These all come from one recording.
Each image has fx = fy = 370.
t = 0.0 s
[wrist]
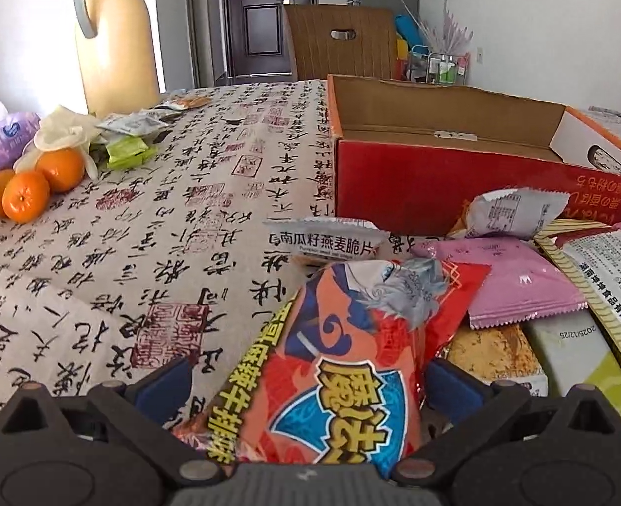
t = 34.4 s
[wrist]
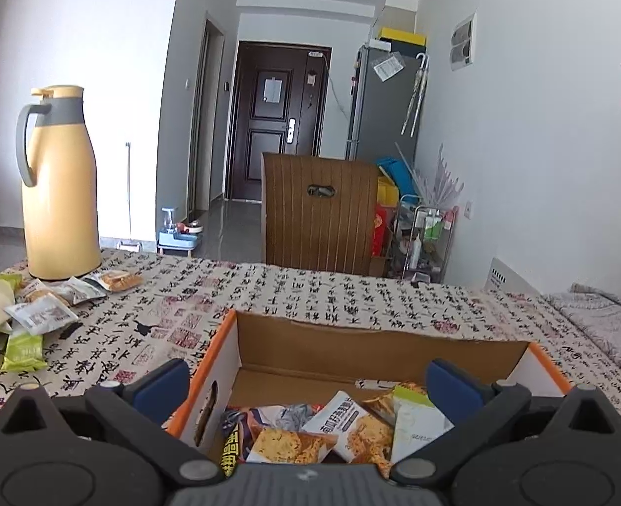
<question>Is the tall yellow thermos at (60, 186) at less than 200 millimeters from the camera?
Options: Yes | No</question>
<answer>No</answer>
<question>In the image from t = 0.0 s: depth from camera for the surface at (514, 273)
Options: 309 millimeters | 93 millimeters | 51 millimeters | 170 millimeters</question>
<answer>170 millimeters</answer>
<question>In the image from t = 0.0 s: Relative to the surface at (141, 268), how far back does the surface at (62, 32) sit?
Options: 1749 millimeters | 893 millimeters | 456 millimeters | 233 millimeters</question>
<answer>1749 millimeters</answer>
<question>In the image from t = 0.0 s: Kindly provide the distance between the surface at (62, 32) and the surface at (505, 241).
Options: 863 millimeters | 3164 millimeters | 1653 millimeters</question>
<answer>3164 millimeters</answer>
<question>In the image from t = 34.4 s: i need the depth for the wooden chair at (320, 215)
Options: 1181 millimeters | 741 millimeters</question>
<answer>1181 millimeters</answer>
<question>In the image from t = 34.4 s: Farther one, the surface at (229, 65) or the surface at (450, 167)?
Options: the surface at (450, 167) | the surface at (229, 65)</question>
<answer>the surface at (229, 65)</answer>
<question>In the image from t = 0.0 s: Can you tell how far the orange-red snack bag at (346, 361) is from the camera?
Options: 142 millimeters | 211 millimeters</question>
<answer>142 millimeters</answer>
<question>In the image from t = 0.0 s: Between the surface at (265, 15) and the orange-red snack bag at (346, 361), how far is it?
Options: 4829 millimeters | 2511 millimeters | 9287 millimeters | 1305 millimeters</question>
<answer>4829 millimeters</answer>
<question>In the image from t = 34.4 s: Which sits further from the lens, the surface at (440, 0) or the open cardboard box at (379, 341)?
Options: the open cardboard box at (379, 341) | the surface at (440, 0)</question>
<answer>the surface at (440, 0)</answer>
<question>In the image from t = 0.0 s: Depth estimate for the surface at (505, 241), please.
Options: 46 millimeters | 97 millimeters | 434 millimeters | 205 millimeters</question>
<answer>205 millimeters</answer>
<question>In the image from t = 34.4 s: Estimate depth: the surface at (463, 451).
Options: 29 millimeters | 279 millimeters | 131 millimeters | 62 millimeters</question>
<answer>62 millimeters</answer>
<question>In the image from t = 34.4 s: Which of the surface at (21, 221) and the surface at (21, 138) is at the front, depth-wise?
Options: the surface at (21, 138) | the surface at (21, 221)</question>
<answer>the surface at (21, 138)</answer>
